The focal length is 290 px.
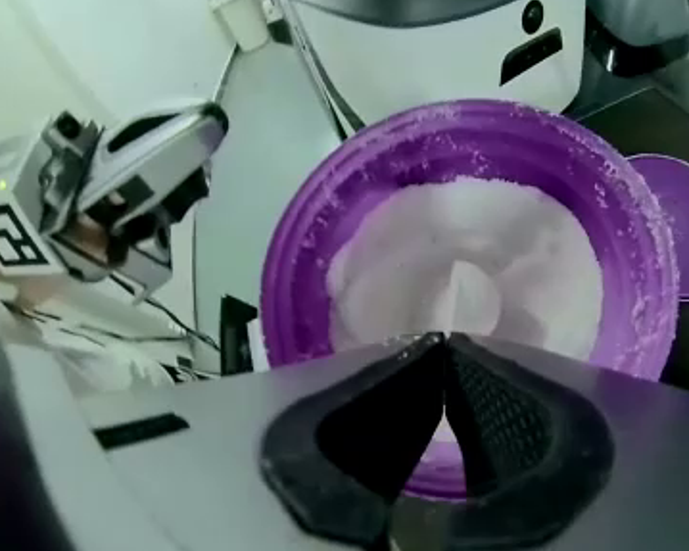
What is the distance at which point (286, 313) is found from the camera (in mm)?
141

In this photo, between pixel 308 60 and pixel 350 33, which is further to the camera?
pixel 308 60

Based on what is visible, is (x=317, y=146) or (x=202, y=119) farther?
(x=317, y=146)

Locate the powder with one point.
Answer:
[411,244]

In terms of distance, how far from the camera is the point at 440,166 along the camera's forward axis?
15.9 cm

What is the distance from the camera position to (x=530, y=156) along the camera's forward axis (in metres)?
0.121

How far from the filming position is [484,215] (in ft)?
0.497

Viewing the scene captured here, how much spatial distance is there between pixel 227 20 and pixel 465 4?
13.591 feet

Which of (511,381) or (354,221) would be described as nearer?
(511,381)

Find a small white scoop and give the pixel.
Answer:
(465, 288)

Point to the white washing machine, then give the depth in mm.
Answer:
(432, 2), 232 mm

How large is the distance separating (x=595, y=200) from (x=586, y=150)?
27 mm

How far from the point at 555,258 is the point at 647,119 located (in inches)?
12.17

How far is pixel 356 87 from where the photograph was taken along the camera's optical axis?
41.8 cm

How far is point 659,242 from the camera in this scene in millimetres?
63

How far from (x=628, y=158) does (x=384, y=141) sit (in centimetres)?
28.5

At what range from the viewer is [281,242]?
0.146 m

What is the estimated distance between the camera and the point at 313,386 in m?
0.081

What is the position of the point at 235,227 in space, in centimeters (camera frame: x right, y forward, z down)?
(-57.9, 157.2, -23.0)

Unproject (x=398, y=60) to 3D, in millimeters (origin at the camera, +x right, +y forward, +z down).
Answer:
(53, 308, -277)
